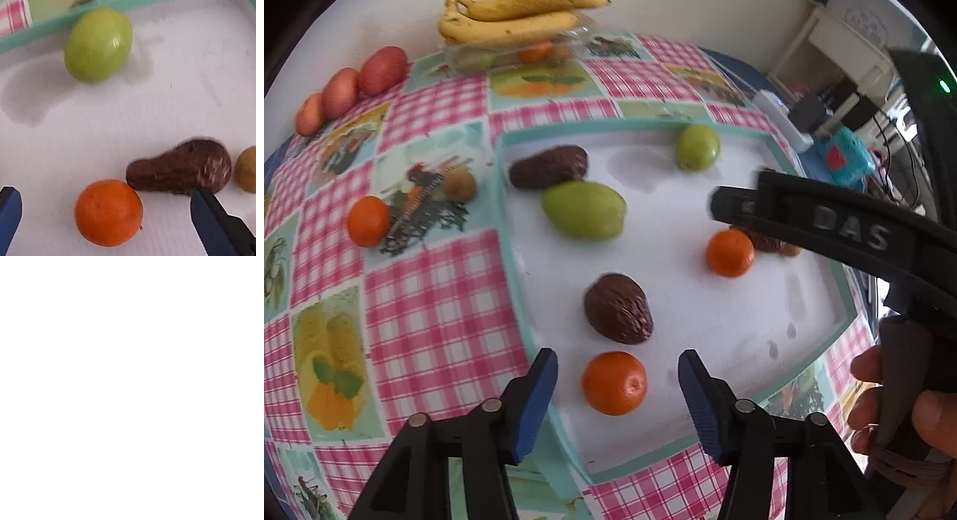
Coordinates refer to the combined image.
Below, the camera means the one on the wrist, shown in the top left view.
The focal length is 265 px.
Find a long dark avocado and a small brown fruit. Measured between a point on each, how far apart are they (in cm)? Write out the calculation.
Long dark avocado: pixel (181, 171), depth ≈ 12.6 cm
Small brown fruit: pixel (255, 169), depth ≈ 12.5 cm
Difference in the image plane ≈ 4.4 cm
Depth difference = 12.6 − 12.5 = 0.1 cm
Straight-line distance = √(difference in the image plane² + depth difference²) = √(4.4² + 0.1²) = 4.4 cm
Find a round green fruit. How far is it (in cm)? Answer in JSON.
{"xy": [98, 50], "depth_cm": 15.1}
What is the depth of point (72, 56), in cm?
15.6
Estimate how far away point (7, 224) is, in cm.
9.2
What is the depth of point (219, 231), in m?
0.080
